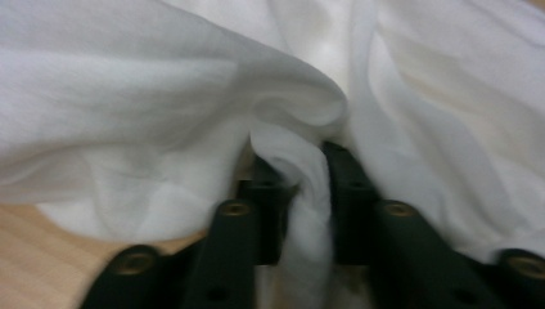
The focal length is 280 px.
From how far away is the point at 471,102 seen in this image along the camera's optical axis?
0.12 metres

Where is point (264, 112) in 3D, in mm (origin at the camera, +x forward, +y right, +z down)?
(106, -3, -16)

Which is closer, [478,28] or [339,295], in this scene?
[339,295]

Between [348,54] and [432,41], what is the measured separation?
42 millimetres

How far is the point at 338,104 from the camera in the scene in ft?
0.35

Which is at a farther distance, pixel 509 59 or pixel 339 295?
pixel 509 59

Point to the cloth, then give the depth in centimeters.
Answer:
[302, 193], 8.8 centimeters

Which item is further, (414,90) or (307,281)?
(414,90)

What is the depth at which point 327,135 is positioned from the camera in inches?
4.36

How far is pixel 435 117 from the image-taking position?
0.11 meters

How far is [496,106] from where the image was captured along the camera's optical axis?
4.57 inches

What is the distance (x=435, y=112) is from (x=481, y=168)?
1.04 inches

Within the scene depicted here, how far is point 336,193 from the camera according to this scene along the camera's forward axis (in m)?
0.08

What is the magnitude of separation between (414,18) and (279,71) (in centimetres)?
8.7

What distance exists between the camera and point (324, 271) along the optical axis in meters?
0.08

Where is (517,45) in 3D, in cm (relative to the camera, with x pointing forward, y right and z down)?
(12.7, 11.3, -5.0)

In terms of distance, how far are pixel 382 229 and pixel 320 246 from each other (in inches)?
0.79

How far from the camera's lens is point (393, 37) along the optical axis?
133 mm
